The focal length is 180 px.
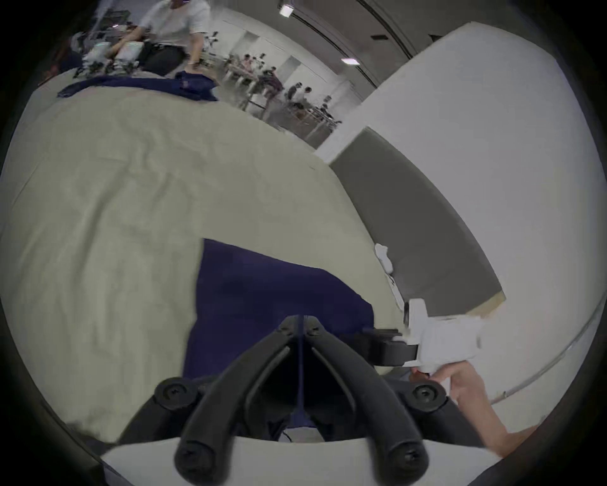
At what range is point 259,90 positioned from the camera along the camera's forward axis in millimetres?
2104

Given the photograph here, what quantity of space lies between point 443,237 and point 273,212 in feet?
2.038

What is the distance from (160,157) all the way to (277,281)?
0.334 meters

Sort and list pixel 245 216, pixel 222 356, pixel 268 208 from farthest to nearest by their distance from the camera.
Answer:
pixel 268 208, pixel 245 216, pixel 222 356

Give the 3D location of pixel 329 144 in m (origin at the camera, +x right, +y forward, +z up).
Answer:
(0.225, 1.406, 0.861)

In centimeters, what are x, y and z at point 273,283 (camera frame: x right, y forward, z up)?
(-4.8, 27.7, -6.4)

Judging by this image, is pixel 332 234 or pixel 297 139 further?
pixel 297 139

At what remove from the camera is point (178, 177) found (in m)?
0.265

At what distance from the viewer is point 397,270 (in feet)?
2.214

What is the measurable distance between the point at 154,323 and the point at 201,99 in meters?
0.843

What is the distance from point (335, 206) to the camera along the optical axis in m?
0.699

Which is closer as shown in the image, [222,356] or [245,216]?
[222,356]

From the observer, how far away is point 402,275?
655mm

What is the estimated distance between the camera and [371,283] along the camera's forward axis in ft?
1.721

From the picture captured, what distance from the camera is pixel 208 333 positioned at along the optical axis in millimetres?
175

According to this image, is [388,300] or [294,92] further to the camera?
[294,92]

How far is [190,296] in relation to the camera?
18.6 cm

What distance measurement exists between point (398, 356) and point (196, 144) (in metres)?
0.566

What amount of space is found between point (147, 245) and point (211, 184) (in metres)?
0.186

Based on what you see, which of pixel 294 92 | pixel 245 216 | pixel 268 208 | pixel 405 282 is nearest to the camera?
pixel 245 216

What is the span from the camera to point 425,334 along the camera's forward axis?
0.186 meters

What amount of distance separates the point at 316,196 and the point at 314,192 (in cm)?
1.8

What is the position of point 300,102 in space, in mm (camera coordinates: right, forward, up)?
(-109, 5351, 5231)
